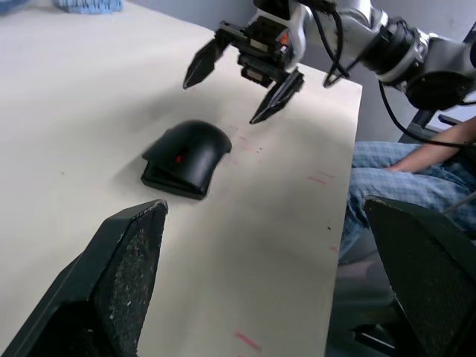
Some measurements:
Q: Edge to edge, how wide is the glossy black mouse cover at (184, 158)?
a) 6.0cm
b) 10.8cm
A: a) 6.0cm
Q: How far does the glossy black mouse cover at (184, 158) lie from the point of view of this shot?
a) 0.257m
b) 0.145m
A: a) 0.257m
